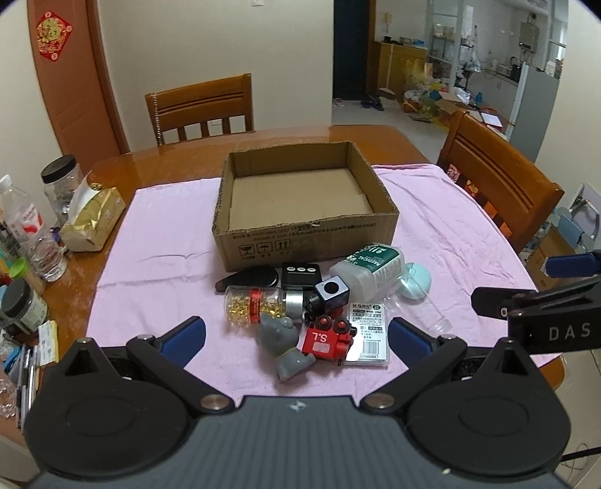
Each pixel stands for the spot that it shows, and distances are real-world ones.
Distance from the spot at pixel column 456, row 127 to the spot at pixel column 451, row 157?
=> Estimated: 0.09 m.
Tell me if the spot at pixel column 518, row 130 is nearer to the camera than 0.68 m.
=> no
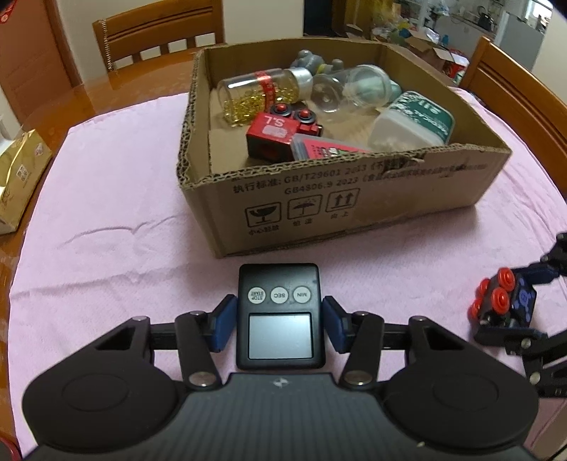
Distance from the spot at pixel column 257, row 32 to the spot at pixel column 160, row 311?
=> Estimated: 2.07 m.
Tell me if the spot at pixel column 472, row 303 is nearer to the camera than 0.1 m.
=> no
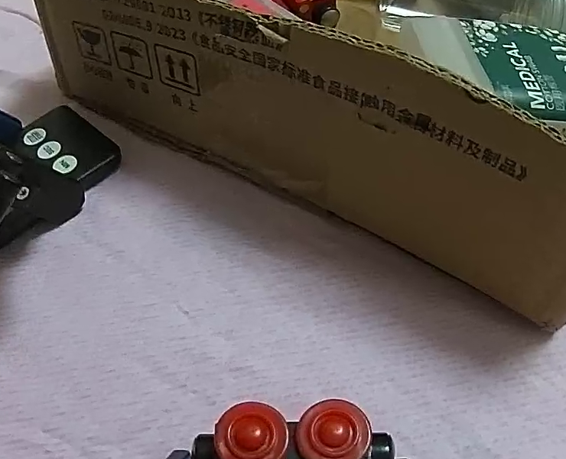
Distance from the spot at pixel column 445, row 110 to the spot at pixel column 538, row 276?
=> Estimated: 0.06 m.
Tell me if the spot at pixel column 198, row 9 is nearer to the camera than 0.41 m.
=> yes
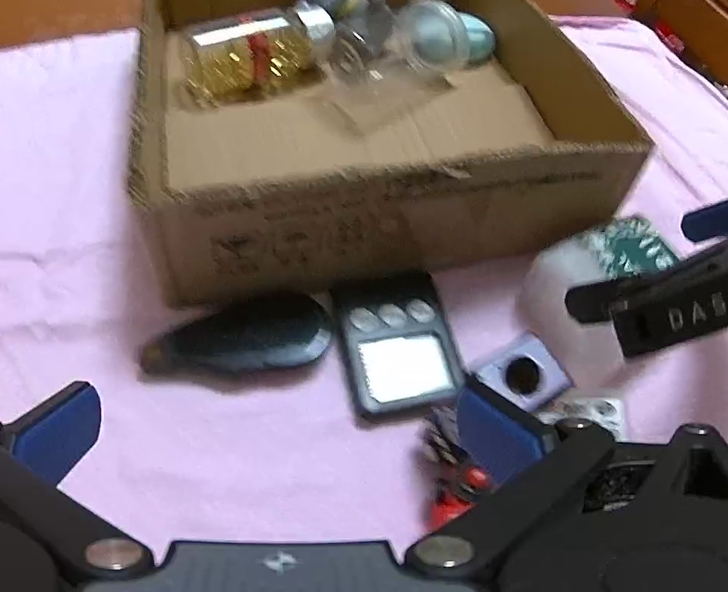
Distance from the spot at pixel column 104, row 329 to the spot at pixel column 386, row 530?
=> Estimated: 0.16 m.
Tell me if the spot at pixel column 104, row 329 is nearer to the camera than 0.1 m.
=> no
